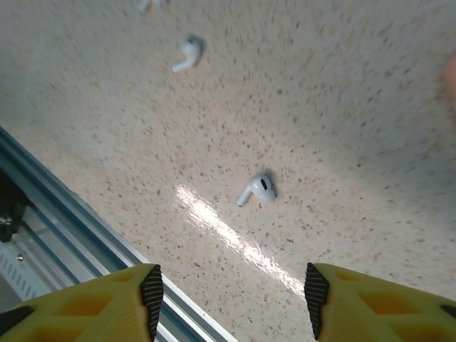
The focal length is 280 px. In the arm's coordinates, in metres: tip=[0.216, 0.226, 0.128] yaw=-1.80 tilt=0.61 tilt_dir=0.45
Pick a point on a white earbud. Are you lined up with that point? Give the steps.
White earbud: pixel (258, 188)
Where the gripper would land if it went straight down: (299, 220)
Gap right in the image ≈ -0.027 m
Gap up in the image ≈ 0.023 m
Image right, in the arm's axes = (cos(yaw), sin(yaw)) = (cos(-1.80), sin(-1.80)) = (-0.227, -0.974)
Image up, in the arm's axes = (-sin(yaw), cos(yaw)) = (0.974, -0.227)
Move = gap right × image right + gap up × image up = -0.027 × (-0.227, -0.974) + 0.023 × (0.974, -0.227) = (0.029, 0.021) m
Target = tip + move = (0.216, 0.226) + (0.029, 0.021) = (0.245, 0.247) m
Length of the move = √(0.029² + 0.021²) = 0.036 m
Lined up (within 0.02 m)? 0.036 ≥ 0.02, so no
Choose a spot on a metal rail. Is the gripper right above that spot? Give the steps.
Metal rail: pixel (65, 214)
Where the gripper would land if it went straight down: (299, 220)
Gap right in the image ≈ -0.265 m
Gap up in the image ≈ -0.008 m, after correcting for the viewing angle (in raw pixels, the point is above the landing spot)
Image right, in the arm's axes = (cos(yaw), sin(yaw)) = (cos(-1.80), sin(-1.80)) = (-0.227, -0.974)
Image up, in the arm's axes = (-sin(yaw), cos(yaw)) = (0.974, -0.227)
Move = gap right × image right + gap up × image up = -0.265 × (-0.227, -0.974) + (-0.008) × (0.974, -0.227) = (0.052, 0.260) m
Target = tip + move = (0.216, 0.226) + (0.052, 0.260) = (0.268, 0.486) m
Length of the move = √(0.052² + 0.260²) = 0.265 m
Lined up (within 0.02 m)? 0.265 ≥ 0.02, so no
